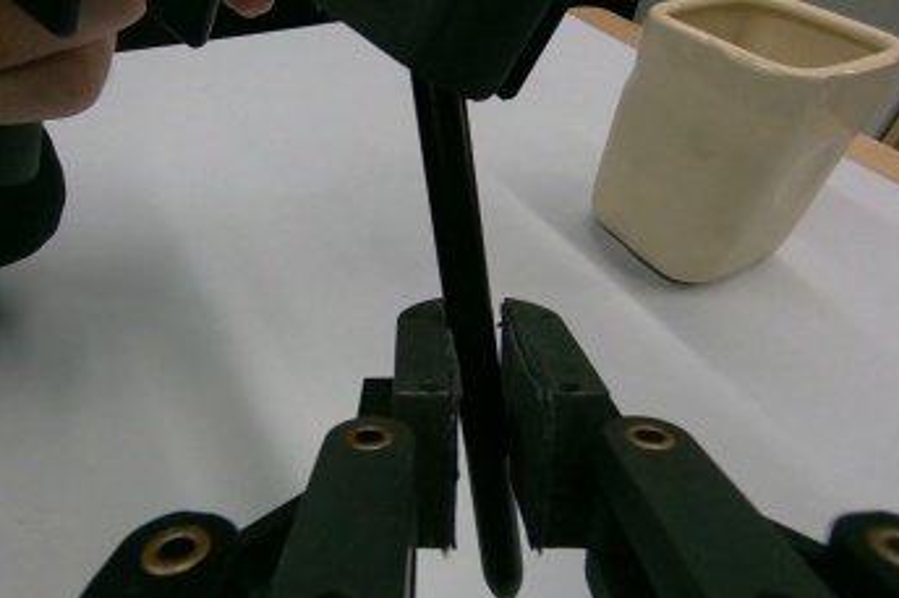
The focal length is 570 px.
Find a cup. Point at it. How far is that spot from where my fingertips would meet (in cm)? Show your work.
Where the fingertips would meet: pixel (469, 356), depth ≈ 11.2 cm
Cup: pixel (759, 84), depth ≈ 20.4 cm
Forward = object depth - fingertip depth = 20.4 - 11.2 = 9.2 cm
Right of the fingertips ≈ 11.2 cm
Down from the fingertips ≈ -9.1 cm
Total distance = sqrt(forward^2 + right^2 + down^2) = sqrt(9.2^2 + 11.2^2 + (-9.1)^2) = 17.1 cm
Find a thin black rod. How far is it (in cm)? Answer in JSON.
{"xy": [440, 105], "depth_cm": 7.2}
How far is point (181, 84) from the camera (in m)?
0.40
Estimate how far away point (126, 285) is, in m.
0.26
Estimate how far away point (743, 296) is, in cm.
27.6
